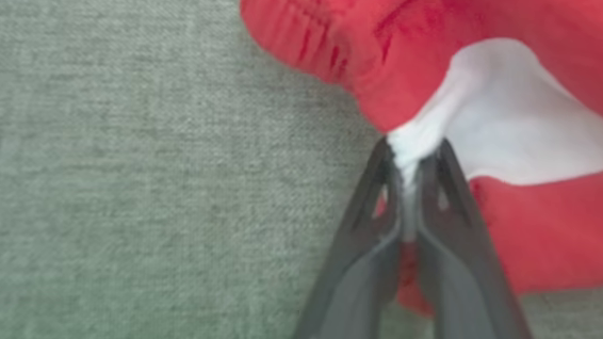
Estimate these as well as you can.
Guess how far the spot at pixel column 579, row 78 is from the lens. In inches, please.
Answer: 3.7
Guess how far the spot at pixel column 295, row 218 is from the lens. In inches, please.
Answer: 4.4
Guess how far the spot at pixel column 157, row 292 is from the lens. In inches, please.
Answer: 4.1
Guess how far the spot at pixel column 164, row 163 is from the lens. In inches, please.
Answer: 4.5
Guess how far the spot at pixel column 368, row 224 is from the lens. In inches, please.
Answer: 3.3
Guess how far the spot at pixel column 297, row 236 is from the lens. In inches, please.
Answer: 4.3
